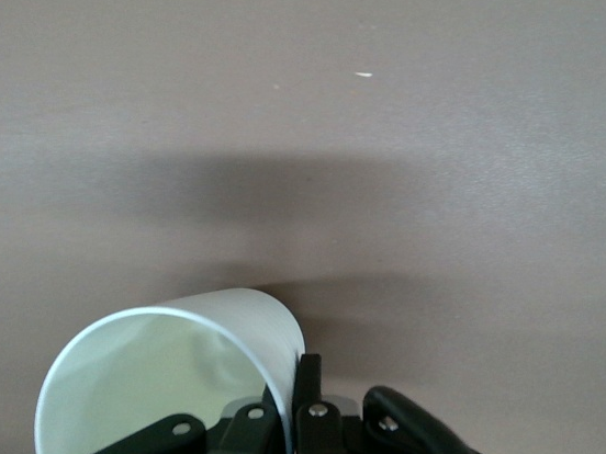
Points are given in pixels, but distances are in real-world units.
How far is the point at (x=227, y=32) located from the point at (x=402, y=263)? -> 13.1cm
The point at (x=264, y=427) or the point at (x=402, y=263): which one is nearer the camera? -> The point at (x=264, y=427)
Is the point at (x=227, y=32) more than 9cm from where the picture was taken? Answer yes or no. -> Yes
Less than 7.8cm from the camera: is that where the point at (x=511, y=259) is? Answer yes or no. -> No
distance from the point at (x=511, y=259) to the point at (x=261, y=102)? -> 13.2cm
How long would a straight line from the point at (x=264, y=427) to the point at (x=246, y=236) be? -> 10.3cm
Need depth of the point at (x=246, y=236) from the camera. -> 20.1cm
